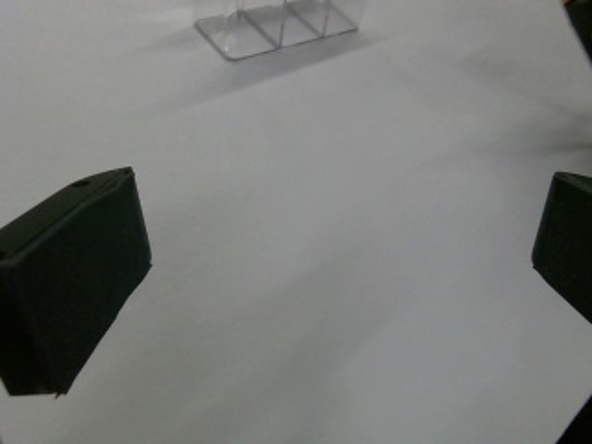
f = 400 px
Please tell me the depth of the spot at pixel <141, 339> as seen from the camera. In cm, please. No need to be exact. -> ~17 cm
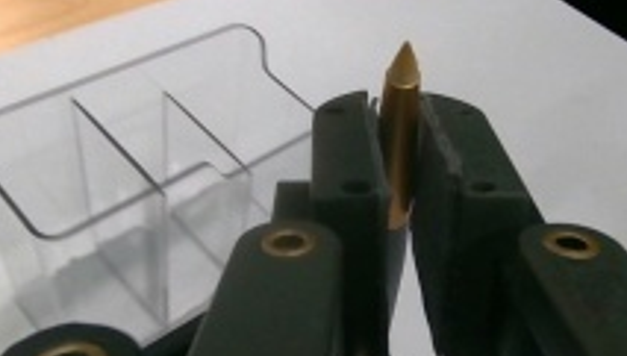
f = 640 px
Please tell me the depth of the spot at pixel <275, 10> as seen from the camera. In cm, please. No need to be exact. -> ~49 cm
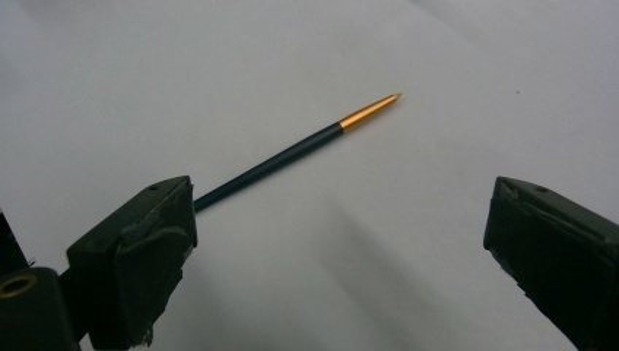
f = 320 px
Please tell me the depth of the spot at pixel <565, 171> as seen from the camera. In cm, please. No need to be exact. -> ~16 cm
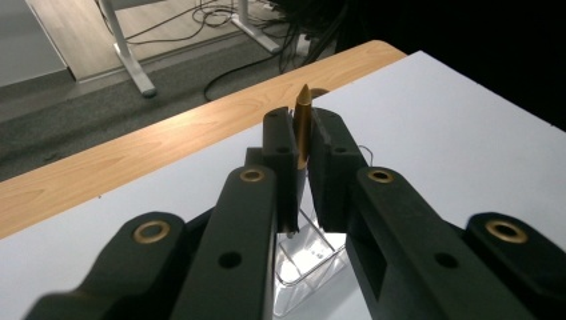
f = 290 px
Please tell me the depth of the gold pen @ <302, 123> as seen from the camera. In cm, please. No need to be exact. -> ~11 cm
